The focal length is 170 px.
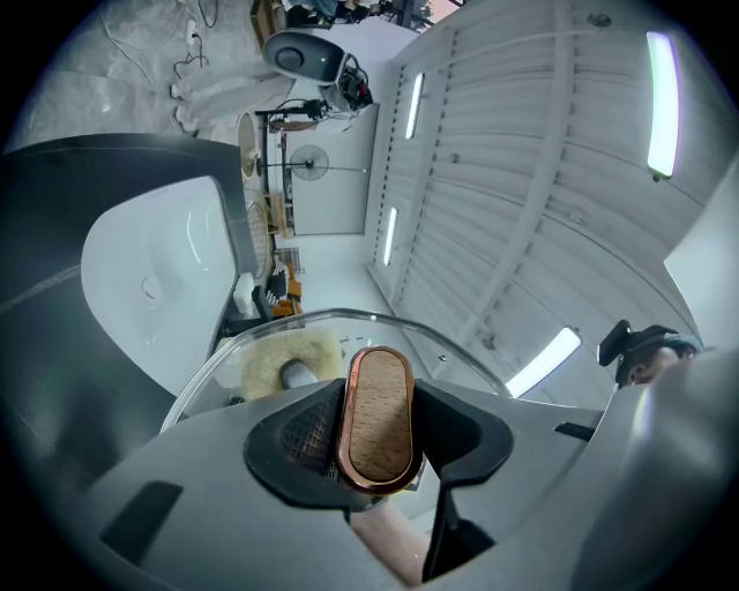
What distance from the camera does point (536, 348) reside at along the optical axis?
1.46 m

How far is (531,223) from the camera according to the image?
1.29 metres

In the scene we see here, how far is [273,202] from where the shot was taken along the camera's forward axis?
333.8 cm

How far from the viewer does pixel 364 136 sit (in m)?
3.50

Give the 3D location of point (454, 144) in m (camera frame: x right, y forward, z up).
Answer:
(1.165, 2.030, 2.218)

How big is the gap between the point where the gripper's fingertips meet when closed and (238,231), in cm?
64.3

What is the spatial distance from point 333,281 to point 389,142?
3.99 m

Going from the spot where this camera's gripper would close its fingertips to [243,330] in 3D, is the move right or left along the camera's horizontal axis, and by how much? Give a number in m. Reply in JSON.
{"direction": "left", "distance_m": 0.329}

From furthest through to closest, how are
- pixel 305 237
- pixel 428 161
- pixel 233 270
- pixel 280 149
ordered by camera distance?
pixel 305 237, pixel 280 149, pixel 428 161, pixel 233 270

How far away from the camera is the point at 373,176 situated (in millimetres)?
4125

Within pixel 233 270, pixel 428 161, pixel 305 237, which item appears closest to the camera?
pixel 233 270

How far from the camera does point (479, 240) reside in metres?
2.04

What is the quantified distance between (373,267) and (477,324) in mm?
3880

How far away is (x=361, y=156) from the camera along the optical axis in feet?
12.52

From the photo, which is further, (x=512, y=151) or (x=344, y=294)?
(x=344, y=294)

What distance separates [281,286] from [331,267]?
2065 mm

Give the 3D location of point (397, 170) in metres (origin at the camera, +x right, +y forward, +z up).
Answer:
(0.496, 3.585, 2.858)

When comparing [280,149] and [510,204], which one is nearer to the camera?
[510,204]

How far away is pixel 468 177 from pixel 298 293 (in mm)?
3920

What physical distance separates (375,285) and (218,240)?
4612 mm

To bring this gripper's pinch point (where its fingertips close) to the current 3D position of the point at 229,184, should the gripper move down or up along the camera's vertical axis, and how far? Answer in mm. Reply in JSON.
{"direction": "up", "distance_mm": 374}

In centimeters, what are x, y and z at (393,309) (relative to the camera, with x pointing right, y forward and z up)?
(40.5, 419.7, -42.2)

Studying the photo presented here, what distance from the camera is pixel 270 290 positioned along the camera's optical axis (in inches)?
121.19

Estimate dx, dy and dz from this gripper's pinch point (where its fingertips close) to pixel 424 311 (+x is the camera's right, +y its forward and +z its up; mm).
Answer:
(946, 3296, -318)

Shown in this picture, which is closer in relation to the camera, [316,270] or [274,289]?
[274,289]

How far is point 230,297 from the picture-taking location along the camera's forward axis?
403mm

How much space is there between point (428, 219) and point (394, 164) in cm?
203.6
